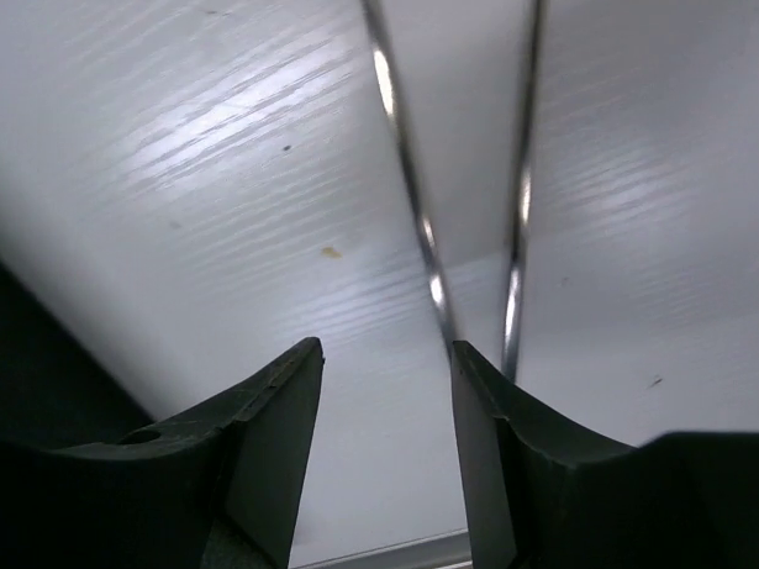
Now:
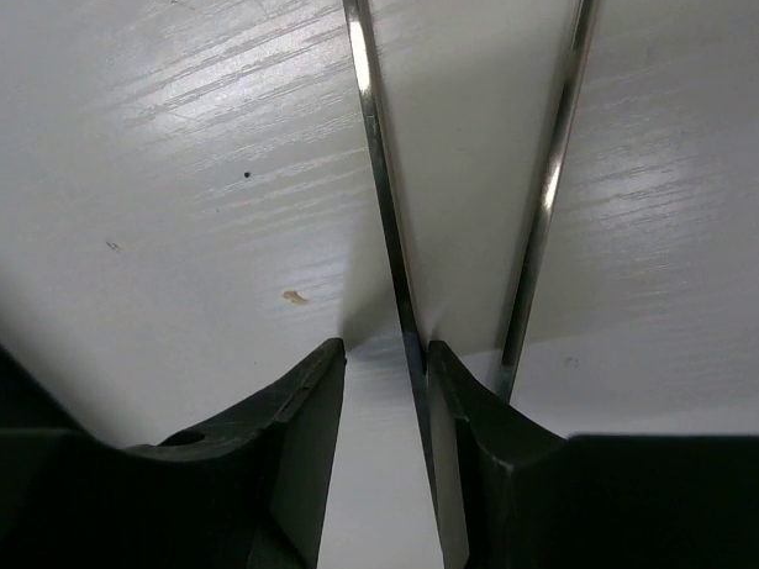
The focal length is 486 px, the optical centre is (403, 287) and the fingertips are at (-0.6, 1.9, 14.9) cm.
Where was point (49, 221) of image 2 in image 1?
[120, 209]
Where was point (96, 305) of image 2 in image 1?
[158, 279]
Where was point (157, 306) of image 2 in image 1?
[211, 274]
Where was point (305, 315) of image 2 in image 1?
[341, 267]
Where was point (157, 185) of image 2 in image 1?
[213, 166]
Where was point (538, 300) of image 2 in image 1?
[533, 230]
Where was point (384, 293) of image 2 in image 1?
[407, 240]
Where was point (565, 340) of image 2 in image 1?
[559, 261]
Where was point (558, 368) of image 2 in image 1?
[556, 287]
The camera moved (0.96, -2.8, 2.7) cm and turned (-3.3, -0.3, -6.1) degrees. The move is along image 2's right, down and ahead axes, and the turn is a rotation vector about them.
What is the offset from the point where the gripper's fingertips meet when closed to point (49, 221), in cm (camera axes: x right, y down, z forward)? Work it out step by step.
In image 1: (120, 209)
Lens distortion: small
With the camera's turn undone = (120, 209) rotated by (3.3, 0.3, 6.1) degrees = (131, 150)
Disparity in x = 131 − 49 = 82 px
Pixels from centre = 131 − 403 = -272 px
Depth = (focal length × move right − pixels from centre × move ahead) / disparity = (486 × 0.96 − (-272) × 2.7) / 82 = (466.56 − (-734.4)) / 82 = 1200.96 / 82 = 14.6 cm
Right of the camera ≈ -10.8 cm
Down from the camera ≈ -2.0 cm
Offset = (right, down, depth) − fingertips = (-10.8, -2.0, 14.6) − (-0.6, 1.9, 14.9) = (-10.2, -3.9, -0.3) cm
Would closing now pinch that exact spot? no
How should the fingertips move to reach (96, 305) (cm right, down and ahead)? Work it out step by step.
In image 1: (158, 279)
Lens distortion: small
With the camera's turn undone = (158, 279) rotated by (3.3, 0.3, 6.1) degrees = (164, 225)
Disparity in y = 225 − 305 = -80 px
Pixels from centre = 225 − 287 = -62 px
Depth = (focal length × move down − pixels from centre × move ahead) / disparity = (486 × (-2.8) − (-62) × 2.7) / (-80) = (-1360.8 − (-167.4)) / (-80) = -1193.4 / (-80) = 14.9 cm
Right of the camera = (x − centre x) × depth / focal length = (96 − 403) × 14.9 / 486 = -9.4 cm
Down from the camera = (y − centre y) × depth / focal length = (305 − 287) × 14.9 / 486 = 0.6 cm
Offset = (right, down, depth) − fingertips = (-9.4, 0.6, 14.9) − (-0.6, 1.9, 14.9) = (-8.8, -1.3, 0.0) cm
Would closing now pinch that exact spot? no
